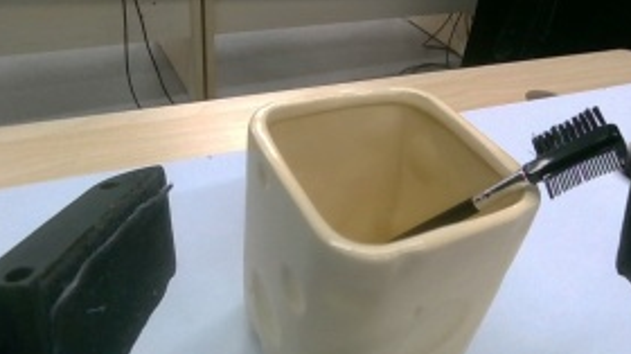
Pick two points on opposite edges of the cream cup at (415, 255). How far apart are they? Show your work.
True span ≈ 10.1 cm
Edge pixels: (244, 255), (514, 255)
Apparent span = 514 - 244 = 270 px
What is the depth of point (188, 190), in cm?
29.1
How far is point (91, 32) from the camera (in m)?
1.241
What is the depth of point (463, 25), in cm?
194.9
